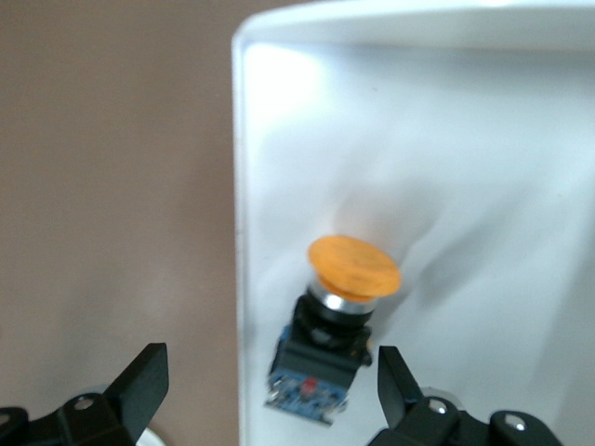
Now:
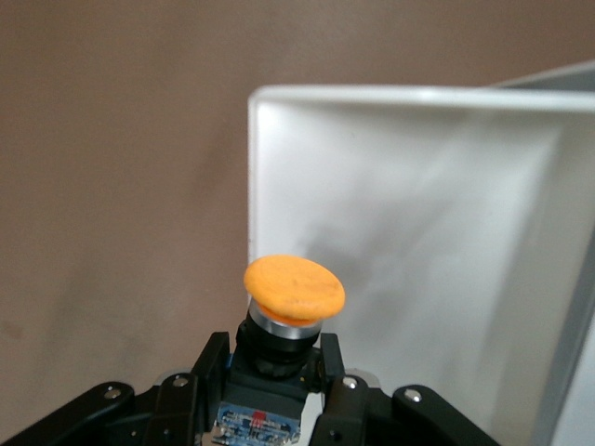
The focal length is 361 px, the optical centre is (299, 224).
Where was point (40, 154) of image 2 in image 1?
[11, 136]
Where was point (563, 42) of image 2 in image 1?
out of view
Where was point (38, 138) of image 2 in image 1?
[7, 118]
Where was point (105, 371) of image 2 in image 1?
[93, 373]
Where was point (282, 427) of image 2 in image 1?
moved
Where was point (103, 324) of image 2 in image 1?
[89, 324]
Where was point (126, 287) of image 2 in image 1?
[112, 284]
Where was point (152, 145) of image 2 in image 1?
[134, 124]
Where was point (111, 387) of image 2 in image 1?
on the gripper
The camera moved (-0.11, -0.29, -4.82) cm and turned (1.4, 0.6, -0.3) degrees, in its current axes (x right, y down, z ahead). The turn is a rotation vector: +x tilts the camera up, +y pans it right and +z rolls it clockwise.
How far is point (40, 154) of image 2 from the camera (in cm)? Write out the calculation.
Same point in image 1: (11, 136)
Lens distortion: small
With the camera's turn undone = (11, 136) rotated by (-1.4, -0.6, 0.3) degrees = (7, 143)
Parallax in x = 7 - 40 = -33 px
Pixels from centre = 7 - 299 = -292 px
Depth = (focal length × move right - pixels from centre × move ahead) / parallax = (361 × (-0.11) - (-292) × (-4.82)) / (-33) = (-39.71 - 1407.44) / (-33) = -1447.15 / (-33) = 43.9 cm
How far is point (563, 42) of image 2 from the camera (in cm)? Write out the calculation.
Same point in image 1: out of view, so can't triangulate
Depth by eye ≈ 34.7 cm
